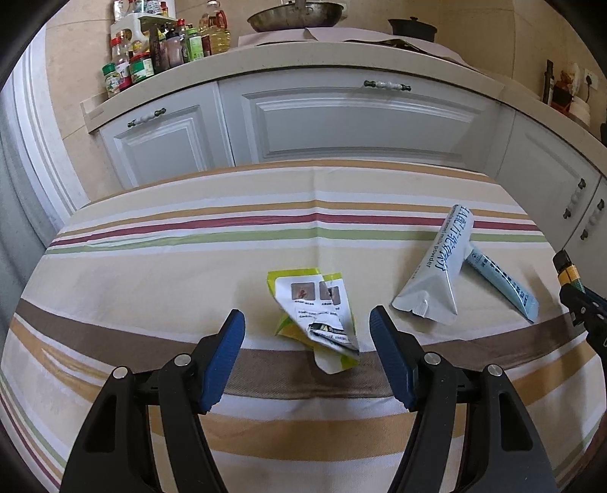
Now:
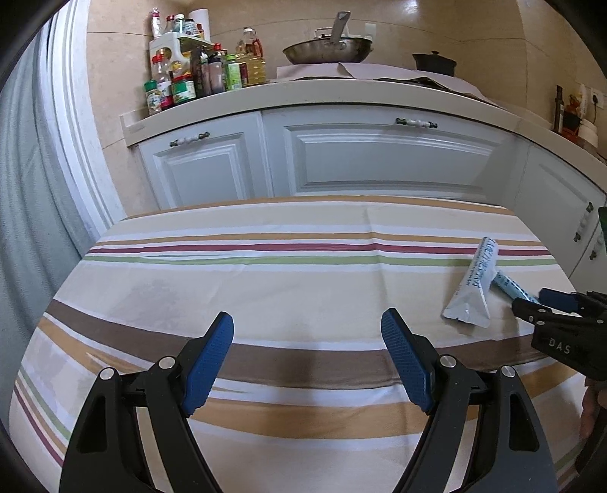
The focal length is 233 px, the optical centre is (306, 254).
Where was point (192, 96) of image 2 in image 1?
[150, 73]
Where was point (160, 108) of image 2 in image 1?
[118, 90]
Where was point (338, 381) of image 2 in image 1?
[247, 386]
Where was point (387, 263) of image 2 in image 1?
[326, 237]
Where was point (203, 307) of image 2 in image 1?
[131, 294]
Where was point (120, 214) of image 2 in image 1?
[84, 201]
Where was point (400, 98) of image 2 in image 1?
[368, 59]
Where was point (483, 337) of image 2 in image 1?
[448, 336]
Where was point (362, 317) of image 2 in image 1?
hidden
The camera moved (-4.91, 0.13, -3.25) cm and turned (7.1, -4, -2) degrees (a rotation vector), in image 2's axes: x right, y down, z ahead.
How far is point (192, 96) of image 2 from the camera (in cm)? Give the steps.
Same point in image 1: (150, 73)
Lens distortion: too large to triangulate
Depth ≈ 48.3 cm
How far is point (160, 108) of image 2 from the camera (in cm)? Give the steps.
Same point in image 1: (118, 90)
Lens distortion: too large to triangulate
Depth ≈ 46.5 cm
